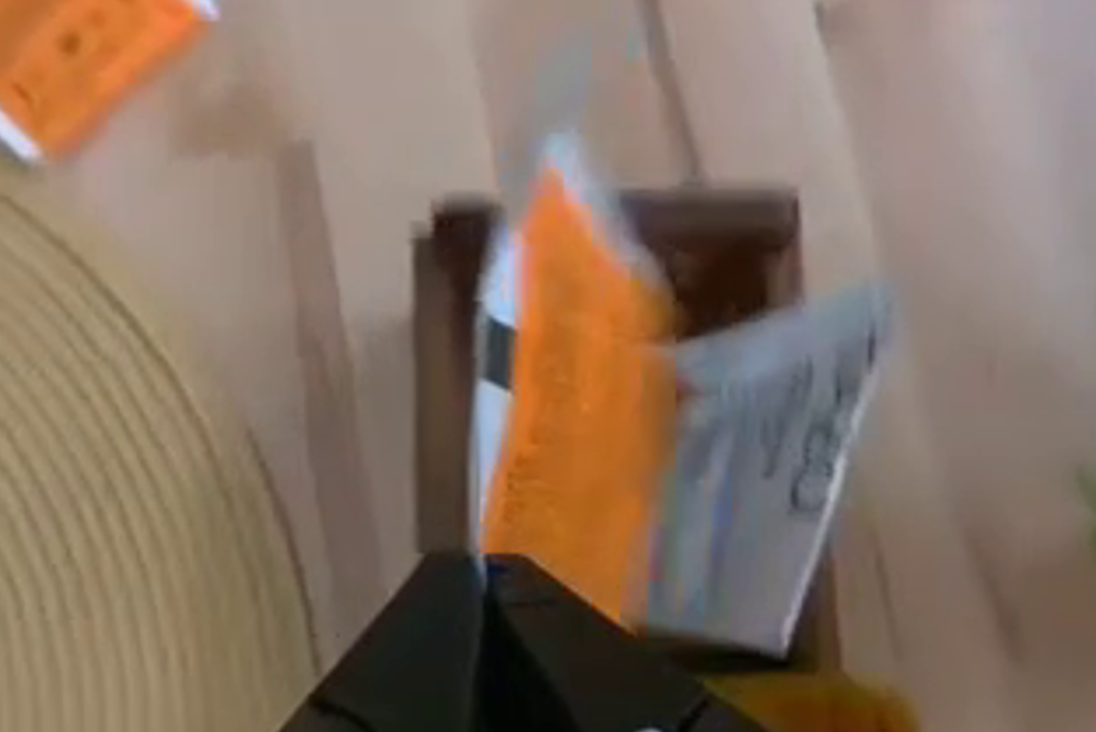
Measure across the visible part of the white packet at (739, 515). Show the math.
True size ≈ 5.9 cm
Opposite edges: (712, 637), (786, 309)
Size in pixels = √((786 − 712)² + (637 − 309)²) = 336 px
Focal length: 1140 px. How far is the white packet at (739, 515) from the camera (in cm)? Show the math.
Distance from the camera = focal length × true size ÷ size in pixels = 1140 × 5.9 ÷ 336 = 20.0 cm
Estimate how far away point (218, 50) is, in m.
0.299
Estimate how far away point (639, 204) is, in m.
0.217
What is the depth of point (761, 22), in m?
0.292
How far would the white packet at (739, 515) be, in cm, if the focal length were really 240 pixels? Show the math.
Distance from the camera = focal length × true size ÷ size in pixels = 240 × 5.9 ÷ 336 = 4.2 cm
